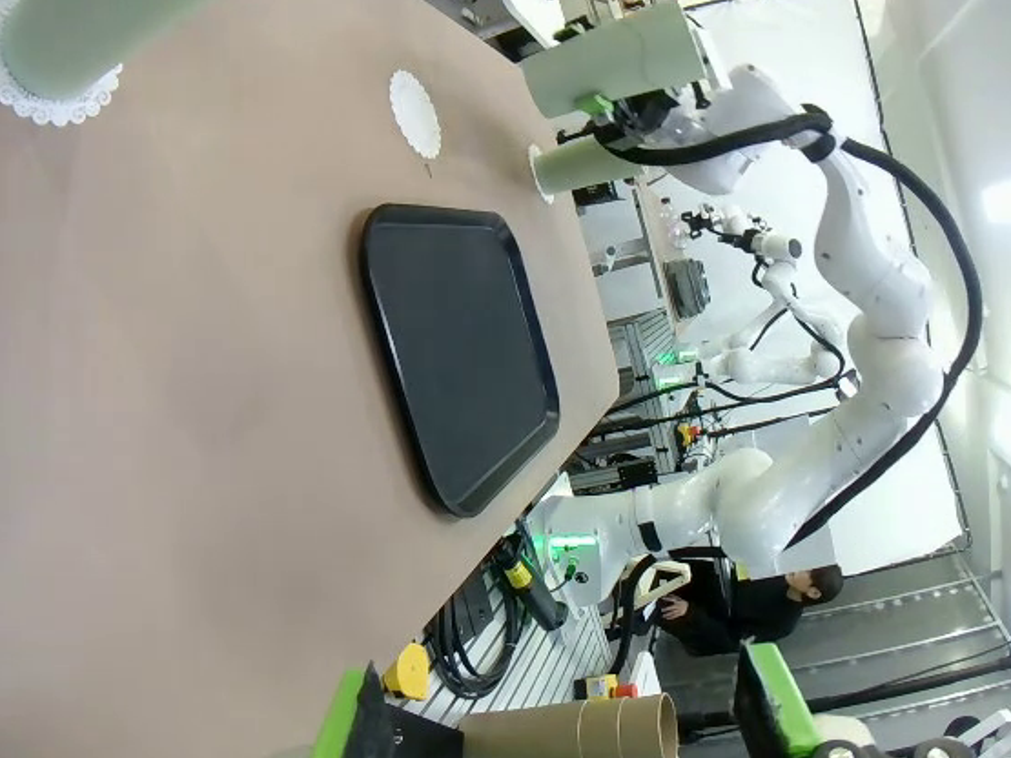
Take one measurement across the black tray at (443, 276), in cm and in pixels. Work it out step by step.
True size ~ 26.8 cm
Opposite edges: (423, 206), (501, 487)
Size in pixels = sqrt((501 - 423)**2 + (487 - 206)**2) = 292 px
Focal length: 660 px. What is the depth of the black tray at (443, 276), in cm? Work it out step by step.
Distance from the camera = focal length * true size / size in pixels = 660 * 26.8 / 292 = 60.6 cm
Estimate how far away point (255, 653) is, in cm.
29.4
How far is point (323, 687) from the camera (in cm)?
33.6
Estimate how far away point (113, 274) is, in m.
0.246
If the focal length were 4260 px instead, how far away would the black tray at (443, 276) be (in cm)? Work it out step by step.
Distance from the camera = focal length * true size / size in pixels = 4260 * 26.8 / 292 = 391.0 cm
